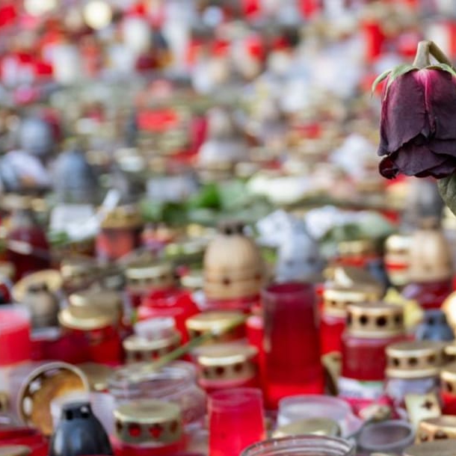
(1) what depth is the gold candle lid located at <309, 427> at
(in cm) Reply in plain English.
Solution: Looking through the camera, the gold candle lid located at <309, 427> is about 148.3 centimeters away.
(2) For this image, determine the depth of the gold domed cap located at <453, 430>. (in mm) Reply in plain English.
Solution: The gold domed cap located at <453, 430> lies at roughly 1463 millimeters from the camera.
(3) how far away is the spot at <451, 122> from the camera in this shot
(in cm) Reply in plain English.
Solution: The spot at <451, 122> lies at roughly 114.8 centimeters from the camera.
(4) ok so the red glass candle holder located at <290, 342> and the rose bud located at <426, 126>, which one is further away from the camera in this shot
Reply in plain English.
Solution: Of the red glass candle holder located at <290, 342> and the rose bud located at <426, 126>, the camera is farther from the red glass candle holder.
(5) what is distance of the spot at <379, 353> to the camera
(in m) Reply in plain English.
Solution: The estimated depth of the spot at <379, 353> from the camera is 1.701 meters.
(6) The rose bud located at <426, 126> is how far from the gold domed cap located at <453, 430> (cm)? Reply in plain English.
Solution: The real-world distance between the gold domed cap located at <453, 430> and the rose bud located at <426, 126> is approximately 39.7 centimeters.
